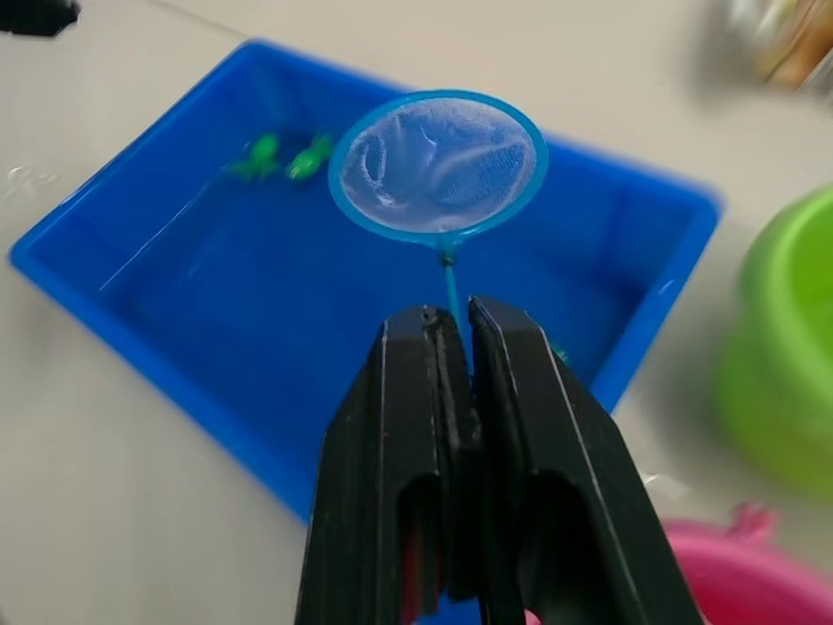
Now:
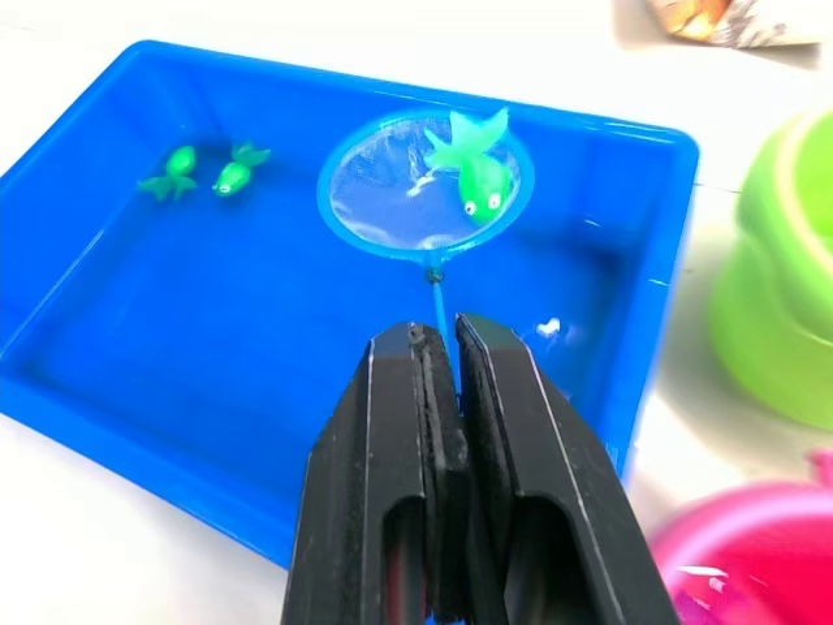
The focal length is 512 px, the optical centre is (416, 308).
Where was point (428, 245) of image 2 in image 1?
moved
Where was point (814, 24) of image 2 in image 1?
out of view
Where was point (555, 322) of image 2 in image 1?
hidden
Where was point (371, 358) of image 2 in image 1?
on the gripper
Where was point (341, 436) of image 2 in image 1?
on the gripper
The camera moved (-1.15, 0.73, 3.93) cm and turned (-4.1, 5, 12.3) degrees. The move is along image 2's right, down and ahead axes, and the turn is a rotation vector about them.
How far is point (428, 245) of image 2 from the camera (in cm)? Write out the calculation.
Match in image 1: it moved, so can't triangulate
Depth ≈ 17.3 cm
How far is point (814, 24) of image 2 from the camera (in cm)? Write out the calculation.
Match in image 1: out of view, so can't triangulate
Depth ≈ 31.3 cm
